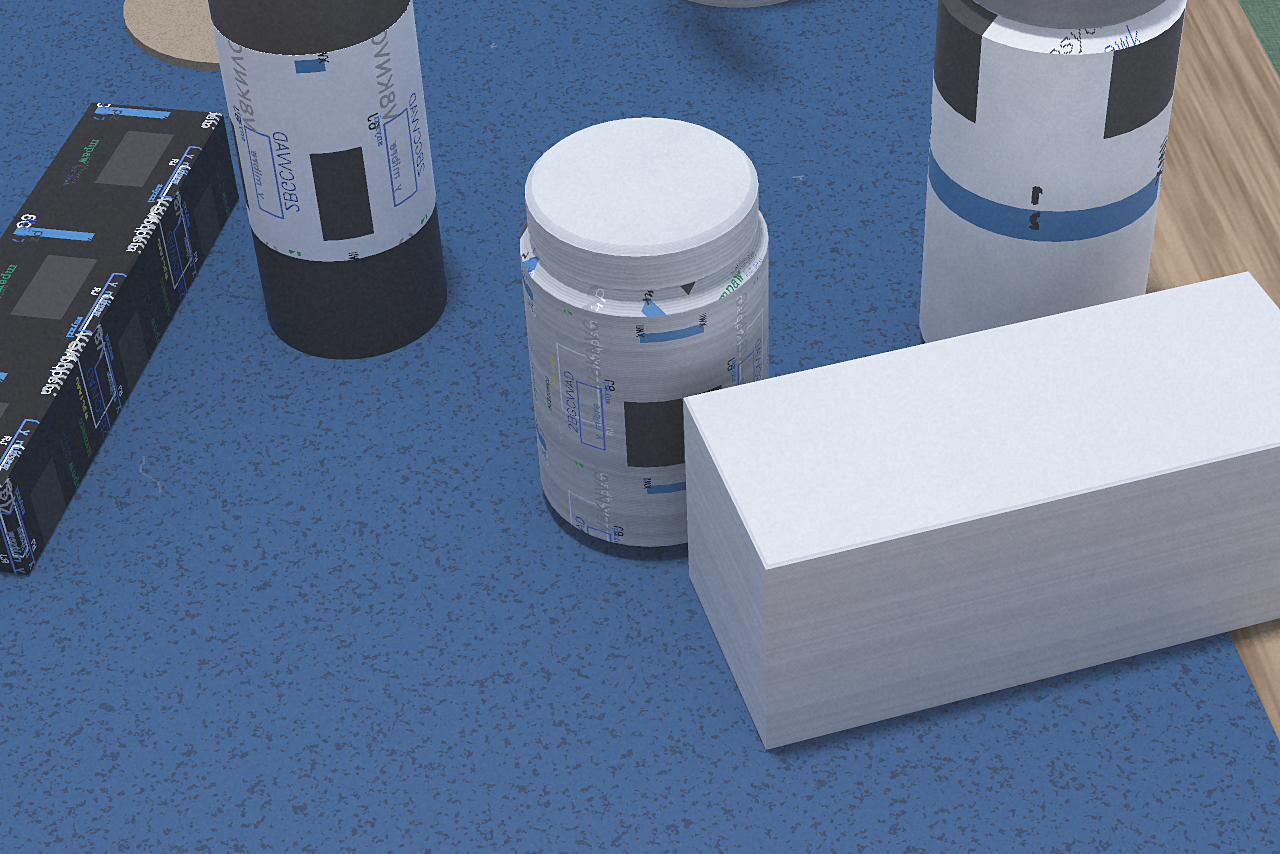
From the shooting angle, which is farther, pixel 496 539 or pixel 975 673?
pixel 496 539

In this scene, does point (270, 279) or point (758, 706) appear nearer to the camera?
point (758, 706)

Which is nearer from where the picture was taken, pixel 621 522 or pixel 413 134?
pixel 621 522

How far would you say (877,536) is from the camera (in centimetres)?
56.1

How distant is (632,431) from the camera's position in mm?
623

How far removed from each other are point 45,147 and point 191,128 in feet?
0.293

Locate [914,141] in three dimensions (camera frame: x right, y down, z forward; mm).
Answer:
(98, -102, 810)

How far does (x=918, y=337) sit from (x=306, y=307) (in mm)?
196

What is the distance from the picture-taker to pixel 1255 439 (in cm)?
58.3

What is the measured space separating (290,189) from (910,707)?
0.246m

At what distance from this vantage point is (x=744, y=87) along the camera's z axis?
2.756ft

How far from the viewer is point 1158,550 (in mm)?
594

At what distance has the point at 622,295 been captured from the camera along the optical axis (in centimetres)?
59.6

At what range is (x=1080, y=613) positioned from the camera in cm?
60.2

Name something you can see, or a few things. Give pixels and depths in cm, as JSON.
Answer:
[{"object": "jar", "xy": [637, 313], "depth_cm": 59.5}]

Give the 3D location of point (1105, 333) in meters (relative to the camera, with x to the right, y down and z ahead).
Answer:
(0.127, -0.026, 0.617)

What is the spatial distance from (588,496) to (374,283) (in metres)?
0.116

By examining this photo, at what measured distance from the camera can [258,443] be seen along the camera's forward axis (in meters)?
0.701
